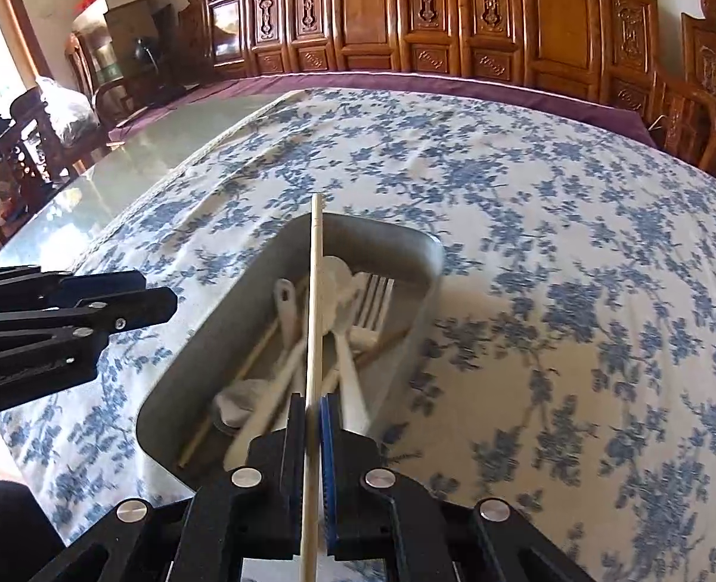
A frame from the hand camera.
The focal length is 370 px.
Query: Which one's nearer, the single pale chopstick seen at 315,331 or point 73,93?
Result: single pale chopstick seen at 315,331
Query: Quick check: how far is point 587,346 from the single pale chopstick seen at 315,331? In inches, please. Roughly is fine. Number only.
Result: 8
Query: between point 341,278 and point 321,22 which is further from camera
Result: point 321,22
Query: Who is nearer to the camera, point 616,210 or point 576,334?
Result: point 576,334
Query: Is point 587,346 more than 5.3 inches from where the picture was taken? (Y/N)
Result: Y
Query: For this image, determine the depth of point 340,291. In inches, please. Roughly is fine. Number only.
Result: 10
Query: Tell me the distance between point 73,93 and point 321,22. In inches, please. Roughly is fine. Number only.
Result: 52
